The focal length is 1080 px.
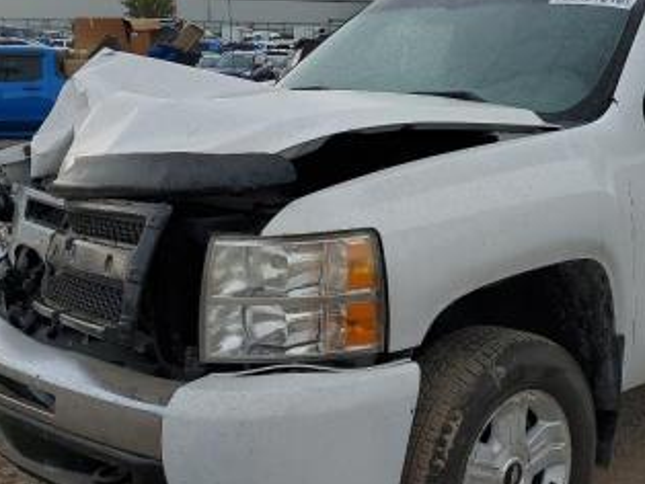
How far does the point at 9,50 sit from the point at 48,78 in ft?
2.42

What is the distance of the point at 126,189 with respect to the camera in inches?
108

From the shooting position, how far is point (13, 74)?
16.3 m

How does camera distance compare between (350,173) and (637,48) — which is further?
(637,48)

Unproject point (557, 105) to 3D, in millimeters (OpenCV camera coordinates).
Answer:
(764, -445, 3464)

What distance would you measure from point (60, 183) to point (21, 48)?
46.8 feet

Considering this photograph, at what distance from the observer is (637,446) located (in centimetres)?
425

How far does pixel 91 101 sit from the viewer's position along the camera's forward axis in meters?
3.44

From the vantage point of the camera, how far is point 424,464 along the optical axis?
8.82ft

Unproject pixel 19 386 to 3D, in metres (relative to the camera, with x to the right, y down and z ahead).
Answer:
(-0.82, 0.40, 3.06)

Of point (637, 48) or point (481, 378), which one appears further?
point (637, 48)

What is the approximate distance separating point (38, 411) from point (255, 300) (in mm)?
762

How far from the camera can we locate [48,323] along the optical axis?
3.25 meters

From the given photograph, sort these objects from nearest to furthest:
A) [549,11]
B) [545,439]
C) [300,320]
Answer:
[300,320] < [545,439] < [549,11]

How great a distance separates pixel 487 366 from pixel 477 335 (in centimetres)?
16

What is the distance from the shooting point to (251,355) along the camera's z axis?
2.61 metres

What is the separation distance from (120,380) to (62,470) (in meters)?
0.43

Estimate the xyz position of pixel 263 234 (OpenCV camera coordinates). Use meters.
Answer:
(-0.14, -0.02, 2.60)

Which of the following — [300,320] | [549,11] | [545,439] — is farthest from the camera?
[549,11]

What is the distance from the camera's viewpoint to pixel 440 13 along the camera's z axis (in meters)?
4.25

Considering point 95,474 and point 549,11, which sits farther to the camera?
point 549,11

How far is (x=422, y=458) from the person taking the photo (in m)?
2.69

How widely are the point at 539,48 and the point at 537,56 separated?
45mm
